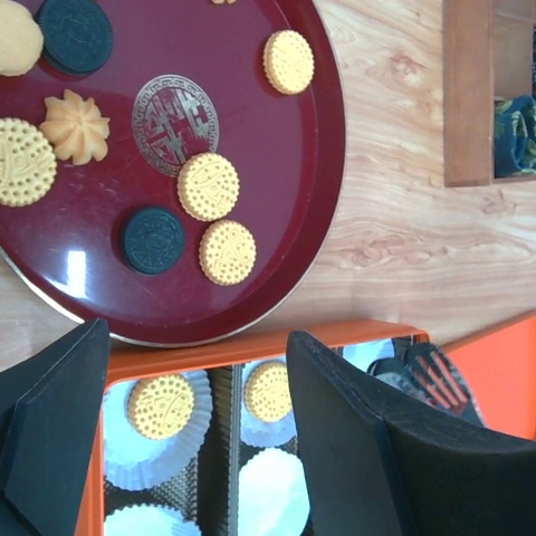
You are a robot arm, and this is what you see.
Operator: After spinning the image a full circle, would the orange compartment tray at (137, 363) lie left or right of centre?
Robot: Left.
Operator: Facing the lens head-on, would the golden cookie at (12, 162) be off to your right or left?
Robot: Right.
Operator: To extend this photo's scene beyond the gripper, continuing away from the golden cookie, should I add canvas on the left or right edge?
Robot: Right.
